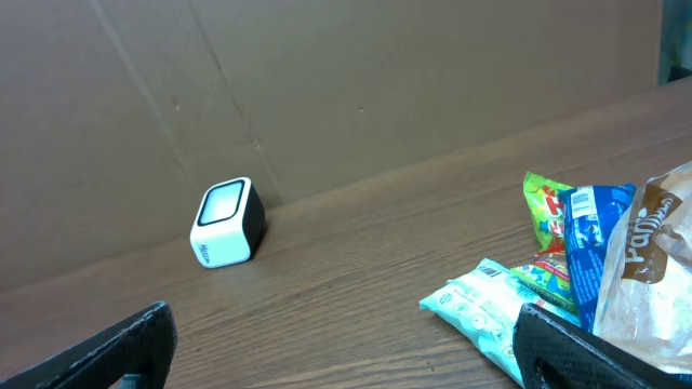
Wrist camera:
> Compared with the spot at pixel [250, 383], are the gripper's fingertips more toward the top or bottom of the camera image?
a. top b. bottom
a
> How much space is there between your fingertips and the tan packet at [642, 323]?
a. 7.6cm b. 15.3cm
b
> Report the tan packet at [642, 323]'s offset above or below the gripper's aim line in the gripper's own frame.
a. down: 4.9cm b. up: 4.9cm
a
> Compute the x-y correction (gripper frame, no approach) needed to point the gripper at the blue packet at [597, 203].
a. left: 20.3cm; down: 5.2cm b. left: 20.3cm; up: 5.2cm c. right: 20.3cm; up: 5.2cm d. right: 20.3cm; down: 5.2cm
d
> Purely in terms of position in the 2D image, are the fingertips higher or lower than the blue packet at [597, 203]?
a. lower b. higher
a
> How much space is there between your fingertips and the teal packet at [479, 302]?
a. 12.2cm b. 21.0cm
b
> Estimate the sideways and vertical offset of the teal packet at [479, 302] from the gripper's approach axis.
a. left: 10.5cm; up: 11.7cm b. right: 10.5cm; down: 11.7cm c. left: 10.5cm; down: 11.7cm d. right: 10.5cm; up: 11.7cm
b
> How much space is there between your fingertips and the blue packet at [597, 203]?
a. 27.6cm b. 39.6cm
a
